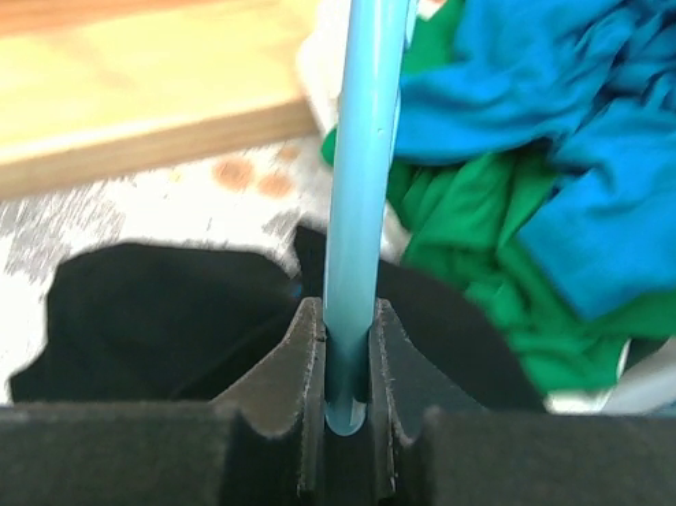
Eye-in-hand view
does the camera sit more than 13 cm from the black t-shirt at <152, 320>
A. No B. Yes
B

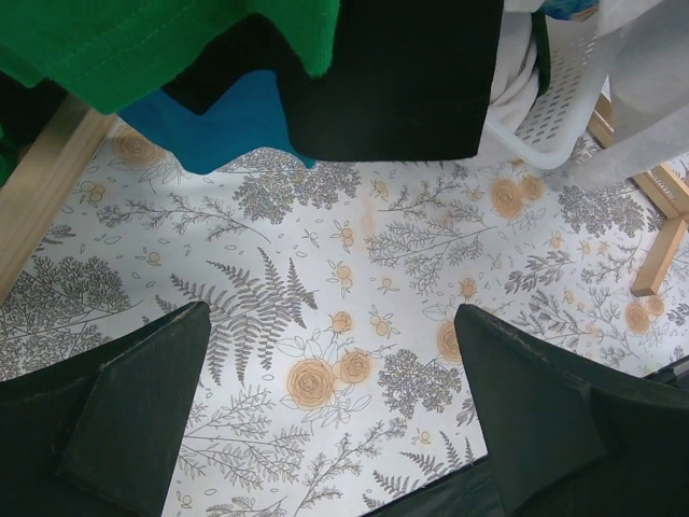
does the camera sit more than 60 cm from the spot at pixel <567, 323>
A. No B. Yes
A

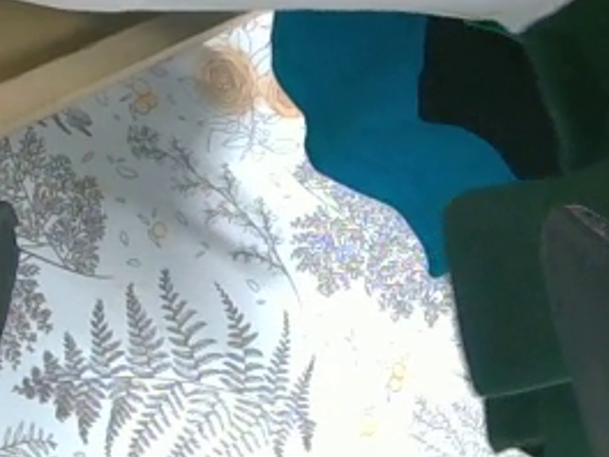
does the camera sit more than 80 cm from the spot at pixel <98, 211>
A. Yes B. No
B

